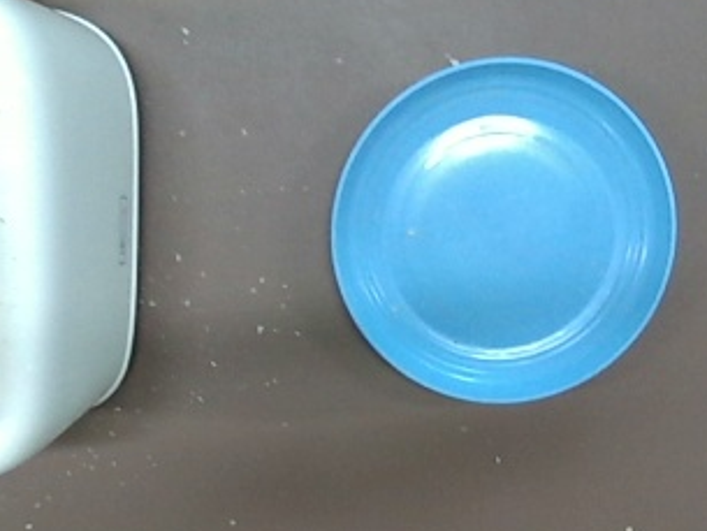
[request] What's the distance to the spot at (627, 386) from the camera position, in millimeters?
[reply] About 553mm
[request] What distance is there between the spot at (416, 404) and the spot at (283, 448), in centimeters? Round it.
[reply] About 9cm
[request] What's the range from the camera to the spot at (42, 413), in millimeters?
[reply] About 407mm
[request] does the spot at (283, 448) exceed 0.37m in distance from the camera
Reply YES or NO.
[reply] YES
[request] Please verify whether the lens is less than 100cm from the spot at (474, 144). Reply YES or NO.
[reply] YES
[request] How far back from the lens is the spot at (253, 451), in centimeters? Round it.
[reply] About 56cm
